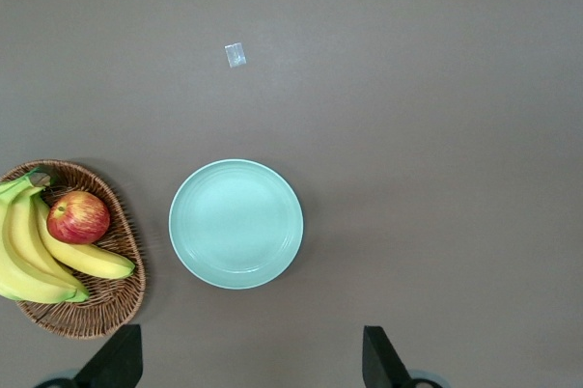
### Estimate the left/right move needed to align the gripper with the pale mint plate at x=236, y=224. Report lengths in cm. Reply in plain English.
Approximately 5.2 centimetres left.

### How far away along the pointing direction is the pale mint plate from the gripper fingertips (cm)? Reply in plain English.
Still 40.6 centimetres.

